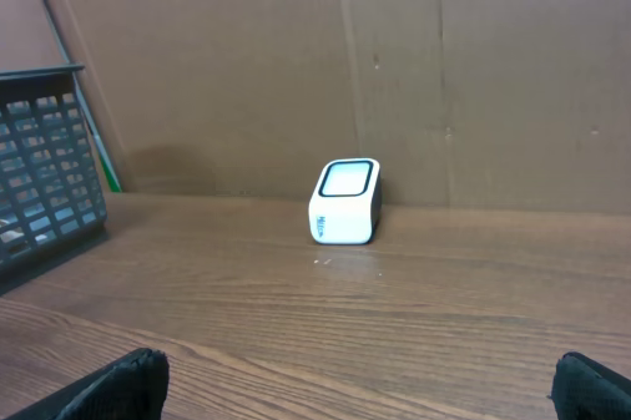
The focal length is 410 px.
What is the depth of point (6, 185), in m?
0.539
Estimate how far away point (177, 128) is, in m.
0.835
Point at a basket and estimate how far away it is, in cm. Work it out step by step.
Location: (34, 191)
Edge pixels: (23, 71), (36, 254)
Size in the image = sqrt((36 - 23)**2 + (254 - 71)**2) = 183 px
Physical size ~ 25.4 cm
Depth = focal length * physical size / size in the image = 410 * 25.4 / 183 = 56.9 cm
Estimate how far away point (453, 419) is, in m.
0.295
